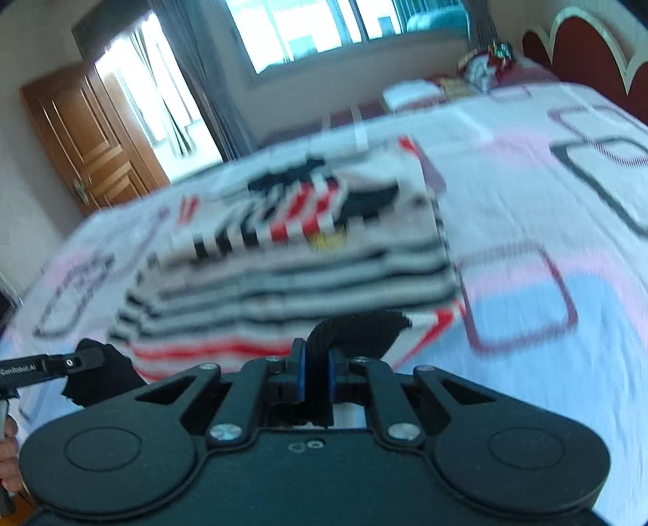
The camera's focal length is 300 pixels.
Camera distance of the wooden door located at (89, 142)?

163.5cm

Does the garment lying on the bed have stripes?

Yes, it does.

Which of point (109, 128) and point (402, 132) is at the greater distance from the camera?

point (109, 128)

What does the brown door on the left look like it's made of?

It appears to be made of wood.

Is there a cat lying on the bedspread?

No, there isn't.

